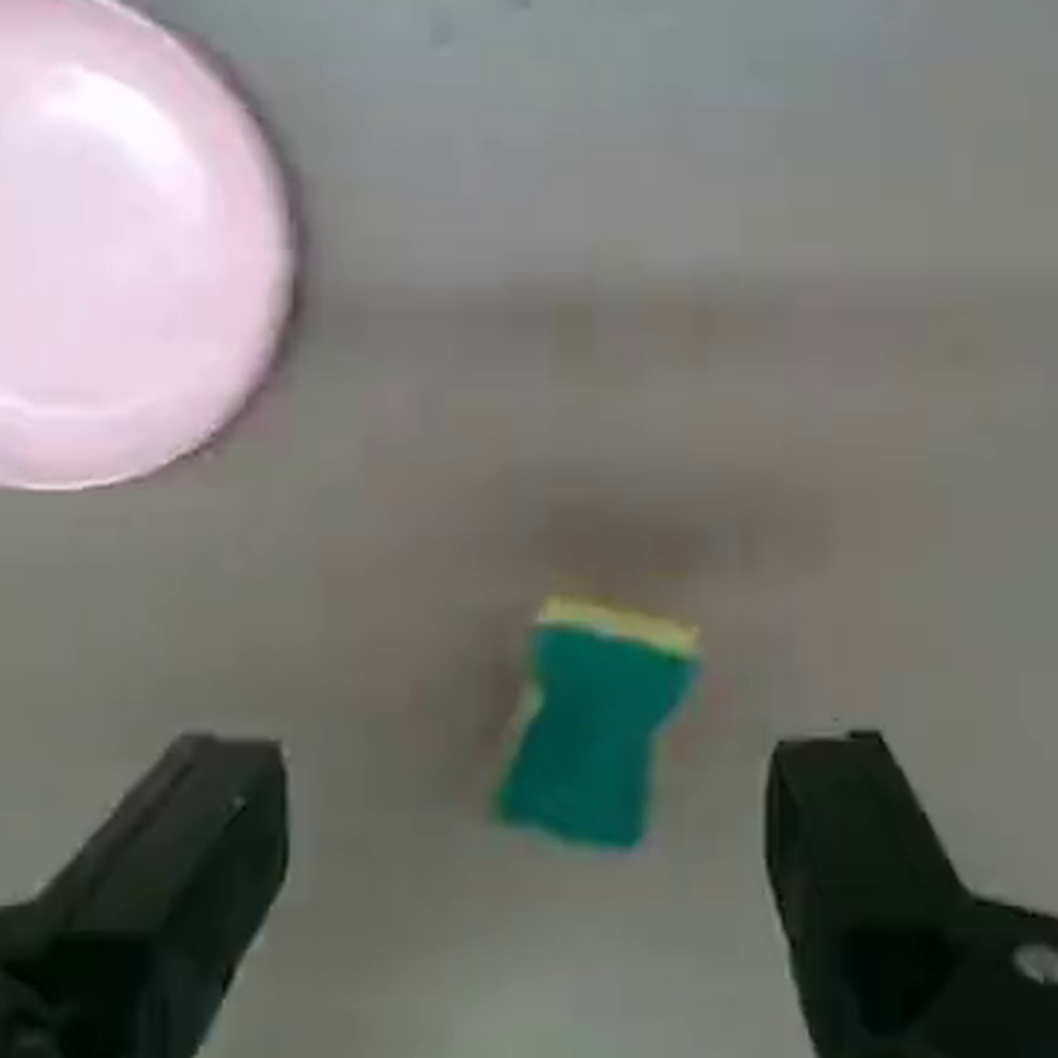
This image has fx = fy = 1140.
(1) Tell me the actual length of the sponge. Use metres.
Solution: 0.106 m
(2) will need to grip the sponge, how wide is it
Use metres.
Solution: 0.060 m
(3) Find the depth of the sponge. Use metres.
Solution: 0.482 m
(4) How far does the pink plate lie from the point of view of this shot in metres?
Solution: 0.455 m
